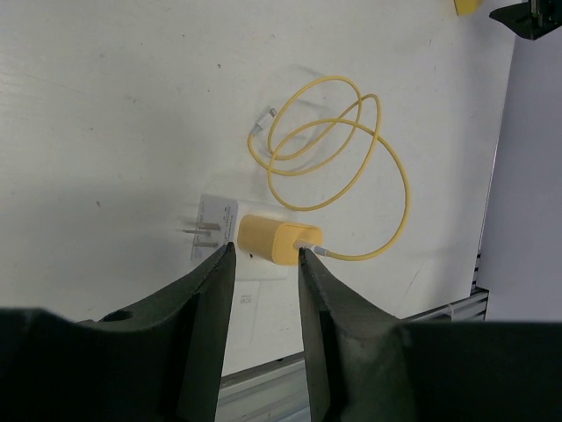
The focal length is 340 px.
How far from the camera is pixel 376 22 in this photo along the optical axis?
1.281 ft

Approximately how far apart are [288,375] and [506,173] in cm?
63.0

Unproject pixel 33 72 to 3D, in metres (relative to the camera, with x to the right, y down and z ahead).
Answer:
(-0.149, -0.085, 0.206)

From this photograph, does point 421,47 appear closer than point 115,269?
No

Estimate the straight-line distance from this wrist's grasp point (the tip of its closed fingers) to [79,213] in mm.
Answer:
156

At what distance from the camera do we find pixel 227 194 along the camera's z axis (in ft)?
0.997

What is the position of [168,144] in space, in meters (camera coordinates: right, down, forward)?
(-0.086, -0.053, 0.264)

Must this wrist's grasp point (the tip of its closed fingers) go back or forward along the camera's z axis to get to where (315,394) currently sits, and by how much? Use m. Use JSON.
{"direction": "back", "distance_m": 0.066}

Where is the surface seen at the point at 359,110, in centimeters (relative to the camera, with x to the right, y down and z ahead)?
(8.8, -11.4, 37.9)

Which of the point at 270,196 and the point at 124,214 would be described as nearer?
the point at 124,214

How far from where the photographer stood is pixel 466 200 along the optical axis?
610 millimetres

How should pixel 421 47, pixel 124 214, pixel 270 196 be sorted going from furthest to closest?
1. pixel 421 47
2. pixel 270 196
3. pixel 124 214

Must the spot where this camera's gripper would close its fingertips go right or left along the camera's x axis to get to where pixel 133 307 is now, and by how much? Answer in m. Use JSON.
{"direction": "left", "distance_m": 0.030}

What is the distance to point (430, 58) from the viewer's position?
1.546ft

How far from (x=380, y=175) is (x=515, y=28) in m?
0.263

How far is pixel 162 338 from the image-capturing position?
2.34 inches

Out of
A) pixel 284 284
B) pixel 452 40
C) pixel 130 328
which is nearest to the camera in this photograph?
pixel 130 328

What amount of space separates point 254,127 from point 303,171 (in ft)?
0.242

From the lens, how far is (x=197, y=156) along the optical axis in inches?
11.01

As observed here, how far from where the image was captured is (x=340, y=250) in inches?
16.21

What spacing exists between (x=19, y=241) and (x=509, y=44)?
0.792m

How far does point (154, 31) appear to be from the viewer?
24.5 cm

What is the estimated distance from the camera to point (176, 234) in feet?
0.915

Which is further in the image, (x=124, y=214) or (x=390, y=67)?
(x=390, y=67)

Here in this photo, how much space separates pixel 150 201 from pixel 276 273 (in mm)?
112

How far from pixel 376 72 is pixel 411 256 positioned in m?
0.272

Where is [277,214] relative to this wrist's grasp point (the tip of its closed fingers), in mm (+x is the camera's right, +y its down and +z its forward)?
(4, -17, 123)
